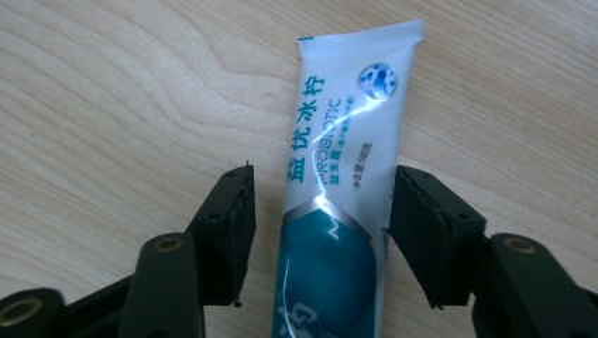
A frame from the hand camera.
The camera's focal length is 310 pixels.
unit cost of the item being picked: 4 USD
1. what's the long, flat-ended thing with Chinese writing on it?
a toothpaste tube
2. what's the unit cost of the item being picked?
The unit cost is 4 USD.
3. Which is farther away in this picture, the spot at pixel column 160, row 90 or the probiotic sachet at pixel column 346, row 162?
the spot at pixel column 160, row 90
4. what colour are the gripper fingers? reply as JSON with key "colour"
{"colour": "black"}
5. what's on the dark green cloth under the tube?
no cloth, it's on a pale wood-grain surface
